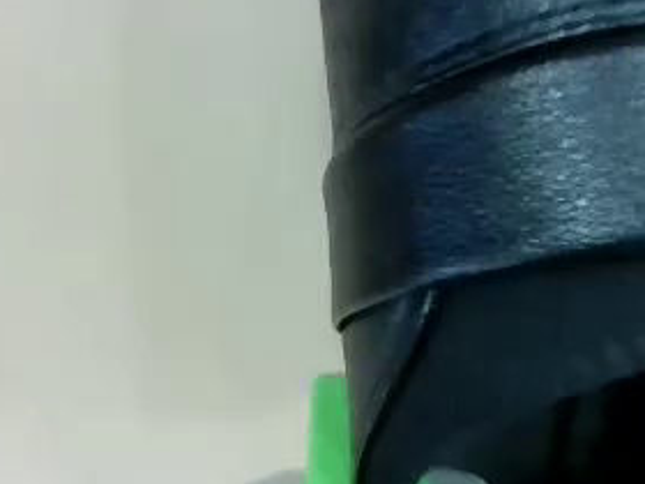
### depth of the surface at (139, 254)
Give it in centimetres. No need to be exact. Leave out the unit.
27

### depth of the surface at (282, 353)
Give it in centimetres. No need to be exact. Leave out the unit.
29

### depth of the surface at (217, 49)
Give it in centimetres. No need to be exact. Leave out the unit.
24

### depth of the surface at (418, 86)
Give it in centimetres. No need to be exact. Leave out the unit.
9

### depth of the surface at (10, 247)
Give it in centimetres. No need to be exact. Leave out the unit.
28

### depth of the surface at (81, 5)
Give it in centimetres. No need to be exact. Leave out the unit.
24

